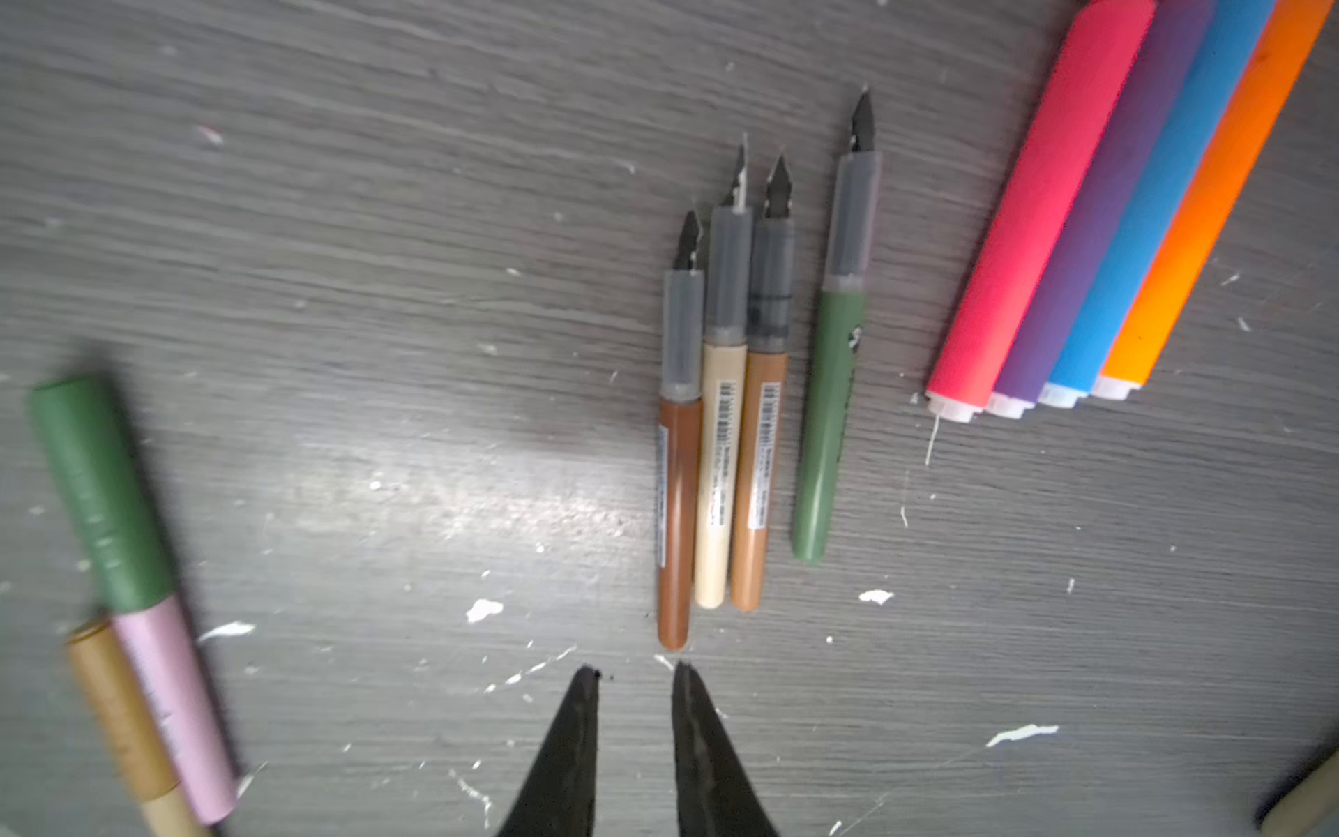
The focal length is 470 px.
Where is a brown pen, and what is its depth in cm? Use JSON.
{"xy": [685, 286], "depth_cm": 11.8}
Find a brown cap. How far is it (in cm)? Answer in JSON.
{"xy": [104, 672], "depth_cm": 12.8}
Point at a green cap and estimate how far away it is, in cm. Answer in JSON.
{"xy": [86, 440], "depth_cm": 11.0}
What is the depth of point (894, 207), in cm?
12.8
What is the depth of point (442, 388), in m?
0.13
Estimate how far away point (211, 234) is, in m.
0.11
